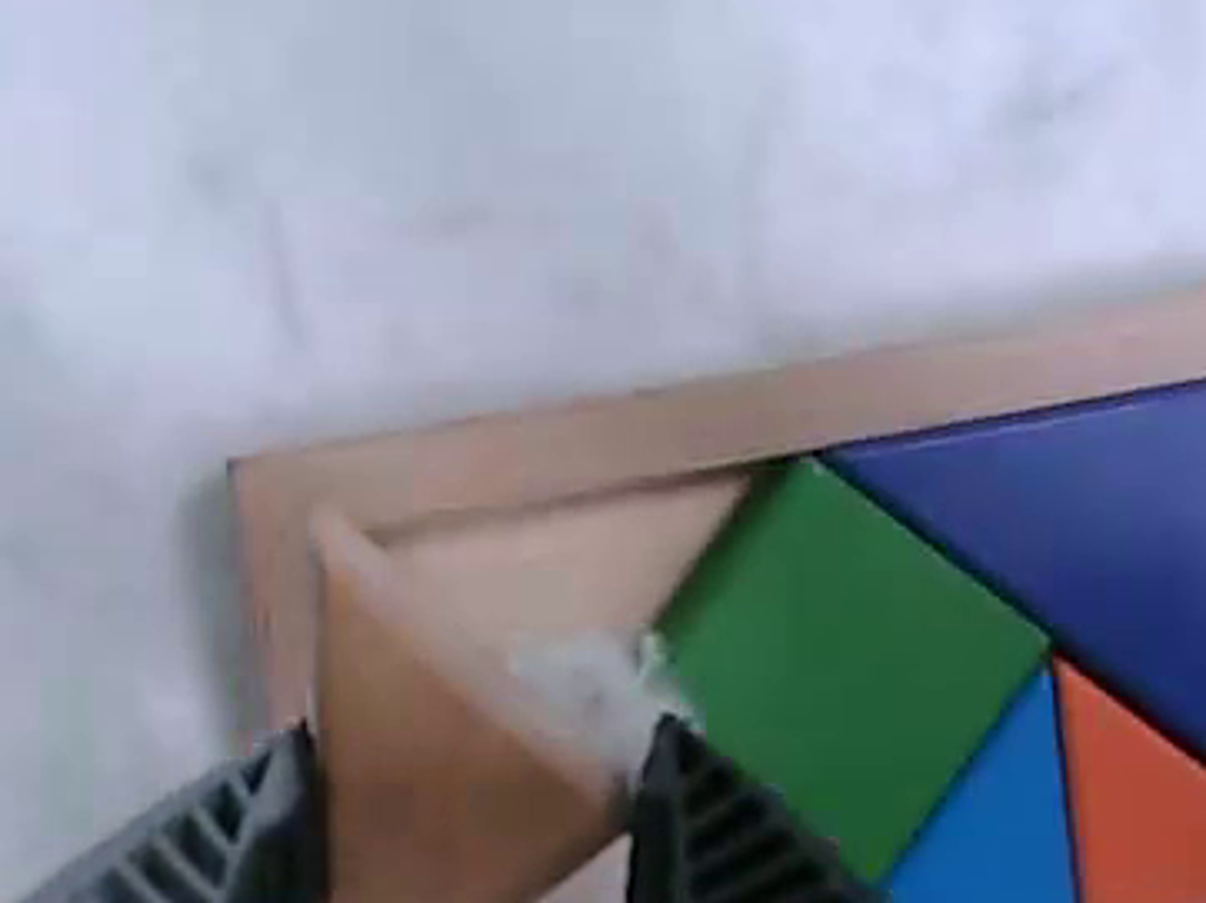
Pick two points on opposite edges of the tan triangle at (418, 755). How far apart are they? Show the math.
Real size: about 2.1 cm
Edge pixels: (325, 758), (584, 750)
Apparent size = sqrt((584 - 325)^2 + (758 - 750)^2) = 259 px
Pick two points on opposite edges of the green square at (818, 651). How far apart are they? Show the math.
Real size: about 3.5 cm
Edge pixels: (701, 563), (964, 762)
Apparent size = sqrt((964 - 701)^2 + (762 - 563)^2) = 330 px
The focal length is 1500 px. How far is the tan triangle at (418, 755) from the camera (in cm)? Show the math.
Distance from the camera = focal length * real size / apparent size = 1500 * 2.1 / 259 = 12.2 cm
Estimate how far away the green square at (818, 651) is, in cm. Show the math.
Distance from the camera = focal length * real size / apparent size = 1500 * 3.5 / 330 = 15.9 cm
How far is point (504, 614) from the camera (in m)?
0.161
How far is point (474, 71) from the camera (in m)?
0.158
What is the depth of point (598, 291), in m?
0.162
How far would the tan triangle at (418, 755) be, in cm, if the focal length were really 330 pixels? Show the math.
Distance from the camera = focal length * real size / apparent size = 330 * 2.1 / 259 = 2.7 cm
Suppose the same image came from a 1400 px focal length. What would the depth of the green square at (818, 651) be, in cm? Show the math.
Distance from the camera = focal length * real size / apparent size = 1400 * 3.5 / 330 = 14.8 cm
